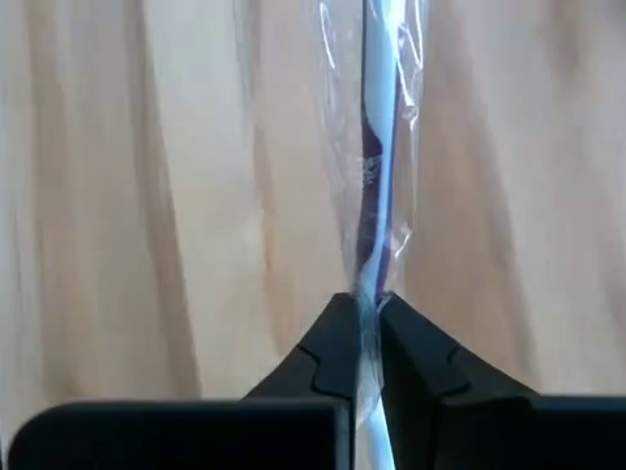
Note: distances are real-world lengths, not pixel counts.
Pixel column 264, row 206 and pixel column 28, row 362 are 4.5 inches apart.
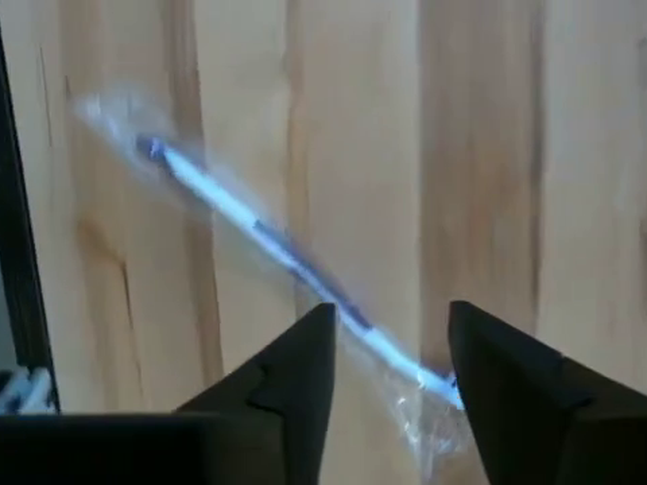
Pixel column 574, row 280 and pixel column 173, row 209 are 6.1 inches apart.
